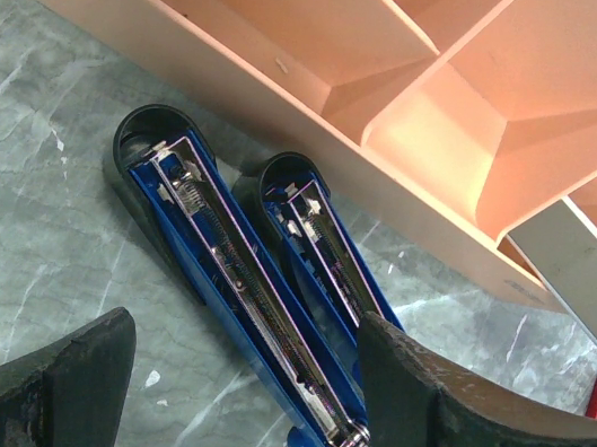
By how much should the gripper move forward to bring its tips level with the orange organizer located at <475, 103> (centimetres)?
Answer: It's 9.8 cm.
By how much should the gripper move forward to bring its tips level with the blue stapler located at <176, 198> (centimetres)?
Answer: It's 2.3 cm.
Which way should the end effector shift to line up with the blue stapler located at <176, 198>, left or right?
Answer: Left for the blue stapler located at <176, 198>.
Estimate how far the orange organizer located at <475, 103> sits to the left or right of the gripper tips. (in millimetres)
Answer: 93 mm right to line up with the orange organizer located at <475, 103>.
